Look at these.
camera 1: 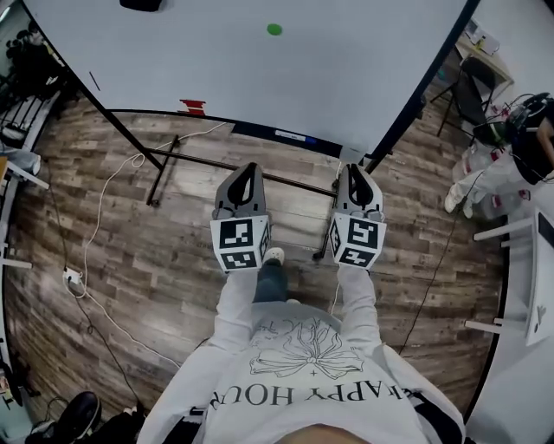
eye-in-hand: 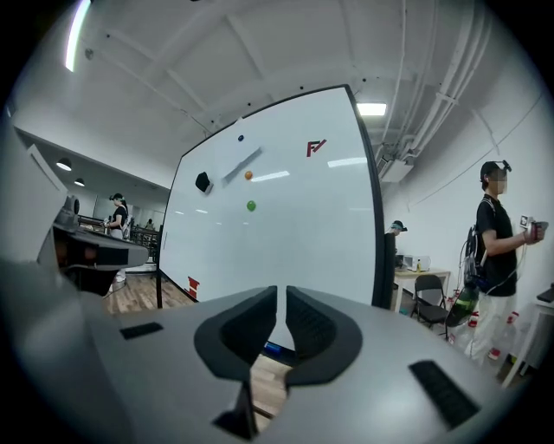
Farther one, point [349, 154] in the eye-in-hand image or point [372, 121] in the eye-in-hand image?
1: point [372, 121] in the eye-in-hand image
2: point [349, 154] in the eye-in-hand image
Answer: 1: point [372, 121] in the eye-in-hand image
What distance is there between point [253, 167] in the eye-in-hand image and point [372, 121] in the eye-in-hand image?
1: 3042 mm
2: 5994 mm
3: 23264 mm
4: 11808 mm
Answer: 1: 3042 mm
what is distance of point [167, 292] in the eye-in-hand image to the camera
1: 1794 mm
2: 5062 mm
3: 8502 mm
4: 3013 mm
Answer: 1: 1794 mm
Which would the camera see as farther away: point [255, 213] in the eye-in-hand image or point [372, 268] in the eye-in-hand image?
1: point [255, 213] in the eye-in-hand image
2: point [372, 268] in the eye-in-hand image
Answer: 1: point [255, 213] in the eye-in-hand image
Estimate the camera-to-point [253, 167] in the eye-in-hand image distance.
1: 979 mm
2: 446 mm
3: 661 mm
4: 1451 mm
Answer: 2: 446 mm
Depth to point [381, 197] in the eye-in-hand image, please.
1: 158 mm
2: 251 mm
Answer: 2: 251 mm
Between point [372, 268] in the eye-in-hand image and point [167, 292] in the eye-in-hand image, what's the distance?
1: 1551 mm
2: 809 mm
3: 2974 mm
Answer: 3: 2974 mm
